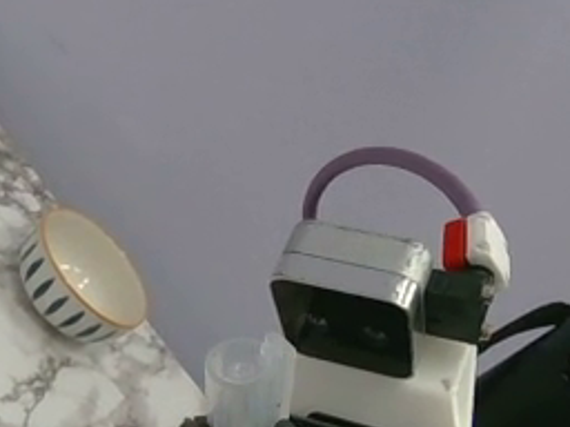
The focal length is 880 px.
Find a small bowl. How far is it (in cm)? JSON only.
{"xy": [65, 245], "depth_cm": 70.7}
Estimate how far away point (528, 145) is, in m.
0.781
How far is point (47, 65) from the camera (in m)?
0.835
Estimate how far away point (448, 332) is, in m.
0.250
